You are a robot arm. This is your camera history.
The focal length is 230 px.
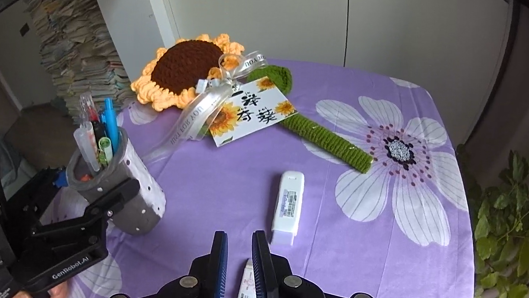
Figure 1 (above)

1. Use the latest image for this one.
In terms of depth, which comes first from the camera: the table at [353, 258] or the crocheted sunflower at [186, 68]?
table
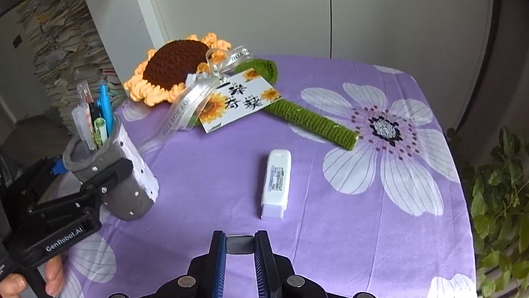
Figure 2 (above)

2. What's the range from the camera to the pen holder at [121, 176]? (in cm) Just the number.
18.7
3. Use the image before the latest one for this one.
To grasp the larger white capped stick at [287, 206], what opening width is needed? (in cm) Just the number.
2.5
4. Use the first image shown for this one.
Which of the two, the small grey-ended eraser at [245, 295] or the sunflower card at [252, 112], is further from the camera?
sunflower card
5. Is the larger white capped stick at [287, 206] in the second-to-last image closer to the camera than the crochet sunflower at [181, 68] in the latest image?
yep
